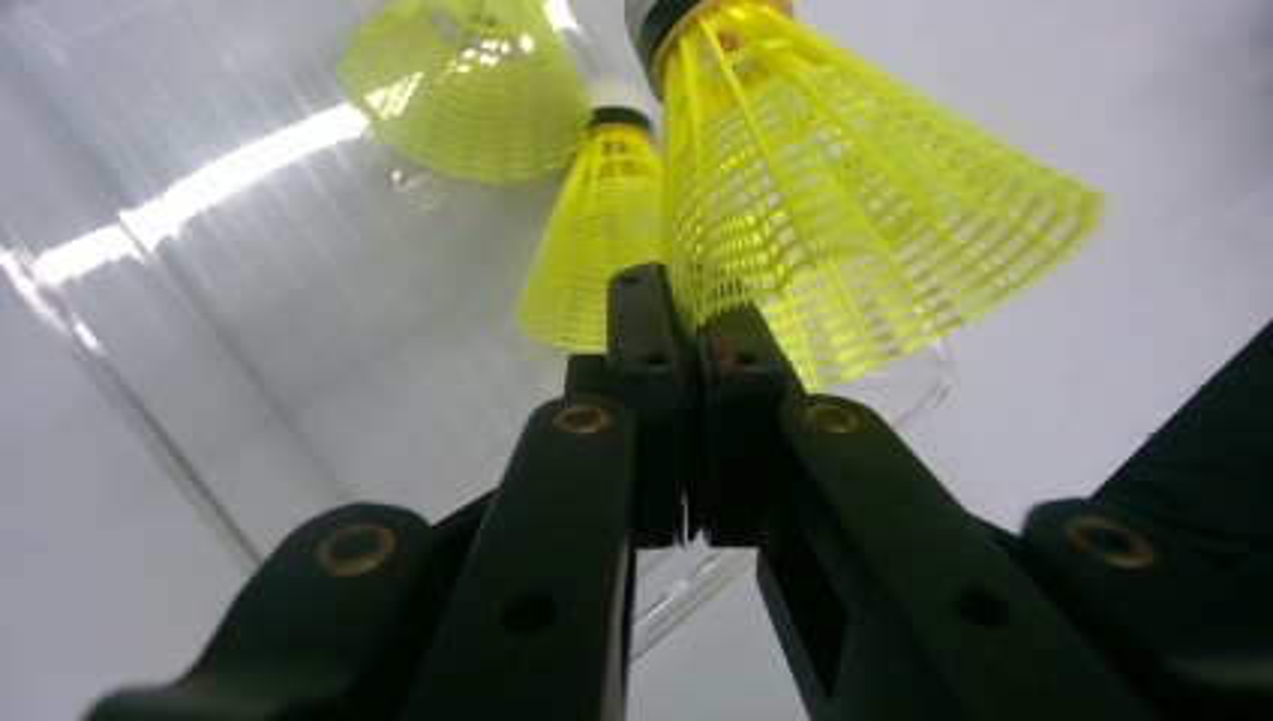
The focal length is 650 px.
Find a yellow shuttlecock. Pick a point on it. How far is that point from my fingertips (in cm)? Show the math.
Where the fingertips would meet: pixel (665, 332), depth ≈ 10.8 cm
Yellow shuttlecock: pixel (457, 73), depth ≈ 19.7 cm
Ahead = object depth - fingertip depth = 19.7 - 10.8 = 8.9 cm
Right of the fingertips ≈ -5.9 cm
Down from the fingertips ≈ -8.3 cm
Straight-line distance = √(ahead² + right² + down²) = √(8.9² + (-5.9)² + (-8.3)²) = 13.5 cm
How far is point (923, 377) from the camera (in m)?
0.255
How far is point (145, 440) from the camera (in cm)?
18.5
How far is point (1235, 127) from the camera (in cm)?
30.5
